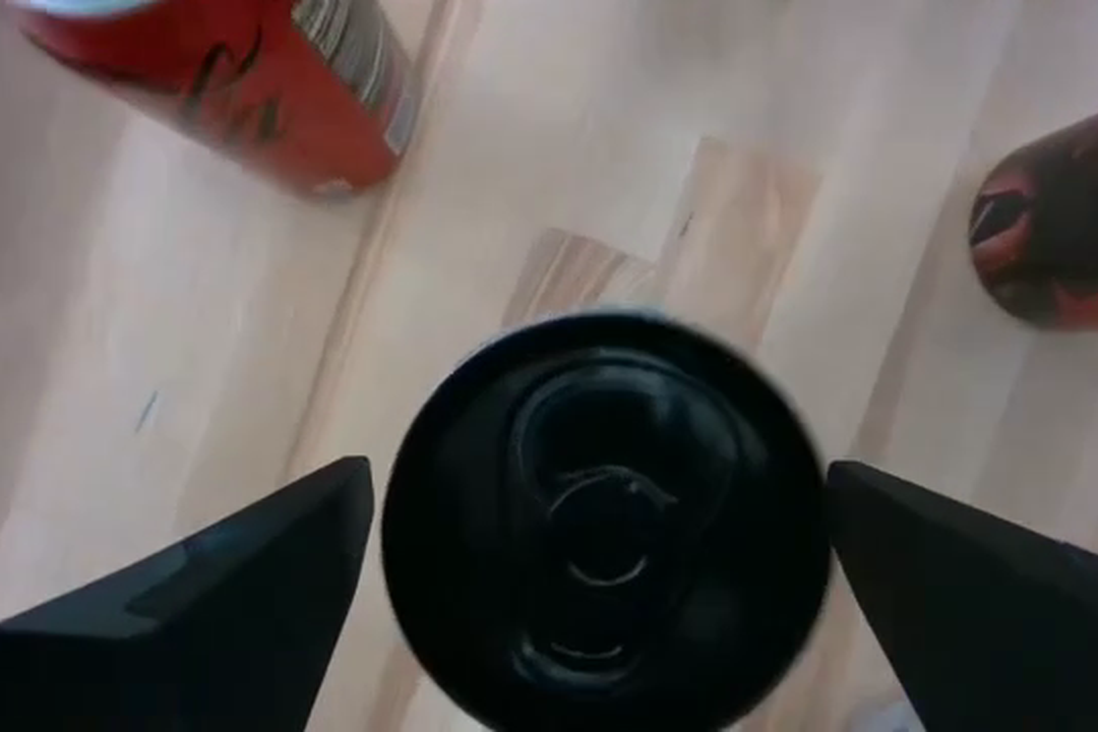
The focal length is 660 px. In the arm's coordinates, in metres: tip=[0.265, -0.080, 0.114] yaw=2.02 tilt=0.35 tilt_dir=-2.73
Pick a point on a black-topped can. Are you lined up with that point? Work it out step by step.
Black-topped can: at (606, 517)
Spot straight below the gripper: (601, 487)
Gap right in the picture ≈ 0.000 m
Gap up in the picture ≈ -0.002 m
Picture right, in the arm's axes = (cos(yaw), sin(yaw)) = (cos(2.02), sin(2.02)) = (-0.434, 0.901)
Picture up, in the arm's axes = (-sin(yaw), cos(yaw)) = (-0.901, -0.434)
Move = gap right × picture right + gap up × picture up = 0.000 × (-0.434, 0.901) + (-0.002) × (-0.901, -0.434) = (0.002, 0.001) m
Target = tip + move = (0.265, -0.080) + (0.002, 0.001) = (0.267, -0.079) m
Distance to move = √(0.002² + 0.001²) = 0.002 m
Lined up (within 0.02 m)? 0.002 < 0.02, so yes
